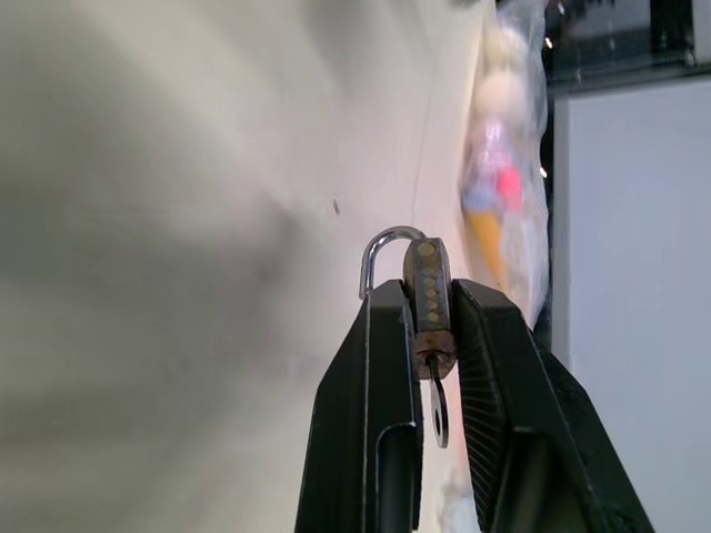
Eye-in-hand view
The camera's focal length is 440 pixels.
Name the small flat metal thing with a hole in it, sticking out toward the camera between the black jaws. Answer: A key
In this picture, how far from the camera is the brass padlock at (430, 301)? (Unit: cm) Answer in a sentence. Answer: Measured from the camera, the brass padlock at (430, 301) is 8.9 cm away.
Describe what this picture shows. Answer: A black two-jawed gripper holds a small padlock with a key in it above a pale surface, with a clear plastic bag of colourful items blurred in the background.
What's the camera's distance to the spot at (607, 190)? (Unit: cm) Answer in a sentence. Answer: Looking through the camera, the spot at (607, 190) is about 85.8 cm away.
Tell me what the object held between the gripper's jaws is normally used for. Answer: It is used to lock things such as doors, lockers or boxes so that they can't be opened without the key.
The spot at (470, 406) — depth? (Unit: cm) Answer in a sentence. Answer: The scene depth at the spot at (470, 406) is 7.4 cm.
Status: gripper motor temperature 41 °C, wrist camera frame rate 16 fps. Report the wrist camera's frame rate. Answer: The wrist camera's frame rate is 16 fps.
